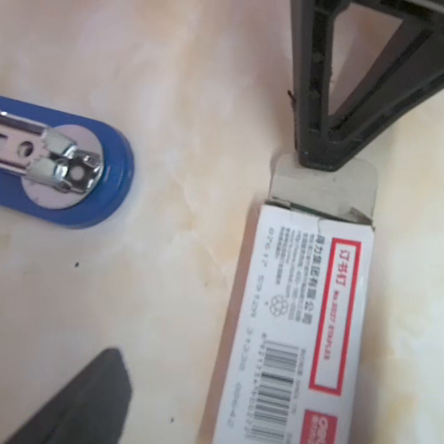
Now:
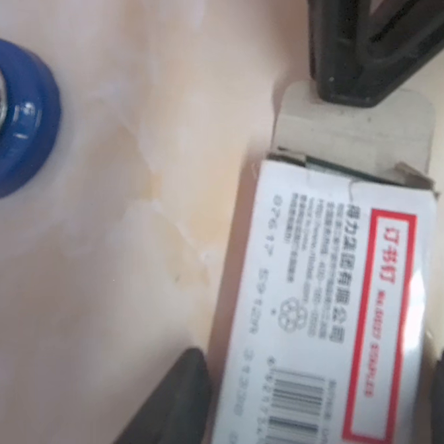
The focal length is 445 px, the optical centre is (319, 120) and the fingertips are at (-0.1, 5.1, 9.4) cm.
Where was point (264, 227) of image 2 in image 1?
[262, 248]
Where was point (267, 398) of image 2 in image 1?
[261, 360]
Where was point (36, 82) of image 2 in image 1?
[121, 150]
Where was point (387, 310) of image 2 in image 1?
[340, 303]
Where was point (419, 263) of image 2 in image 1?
[361, 273]
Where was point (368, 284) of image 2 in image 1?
[328, 286]
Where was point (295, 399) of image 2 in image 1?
[278, 361]
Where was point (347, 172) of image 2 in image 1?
[317, 213]
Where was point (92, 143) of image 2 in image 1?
[154, 191]
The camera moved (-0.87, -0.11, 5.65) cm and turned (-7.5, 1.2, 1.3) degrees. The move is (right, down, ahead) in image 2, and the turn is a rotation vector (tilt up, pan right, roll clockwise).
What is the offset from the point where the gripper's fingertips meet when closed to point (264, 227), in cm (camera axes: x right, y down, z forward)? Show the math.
In image 1: (262, 248)
Lens distortion: small, but non-square pixels can throw off triangulation
Depth by eye ≈ 9.8 cm
Right of the camera ≈ -1.2 cm
Down from the camera ≈ 2.2 cm
From the fingertips = (right, down, depth) - fingertips = (-1.2, 2.2, 9.8) - (-0.1, 5.1, 9.4) = (-1.1, -2.9, 0.4) cm
Between the fingers? no
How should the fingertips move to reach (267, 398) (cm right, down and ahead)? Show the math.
In image 1: (261, 360)
Lens distortion: small
Without the rotation = (261, 360) rotated by (7.5, -1.2, -1.3) degrees = (260, 291)
Disparity in y = 291 - 398 = -107 px
Pixels from centre = 291 - 120 = 171 px
Depth = (focal length × move down - pixels from centre × move ahead) / disparity = (445 × (-0.11) - 171 × 5.65) / (-107) = (-48.95 - 966.15) / (-107) = -1015.1 / (-107) = 9.5 cm
Right of the camera ≈ -1.1 cm
Down from the camera ≈ 5.6 cm
From the fingertips = (right, down, depth) - fingertips = (-1.1, 5.6, 9.5) - (-0.1, 5.1, 9.4) = (-1.0, 0.5, 0.1) cm
Between the fingers? yes
